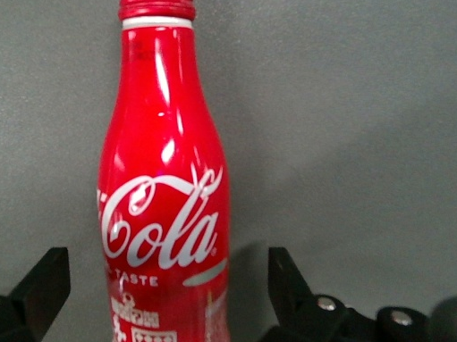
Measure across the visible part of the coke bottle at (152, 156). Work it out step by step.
Physical size ≈ 4.3 cm
Endpoints: (101, 157), (224, 156)
Size in the image = √((224 − 101)² + (157 − 156)²) = 123 px
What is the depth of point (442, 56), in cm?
15.5
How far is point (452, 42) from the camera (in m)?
0.155
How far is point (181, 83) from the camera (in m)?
0.115
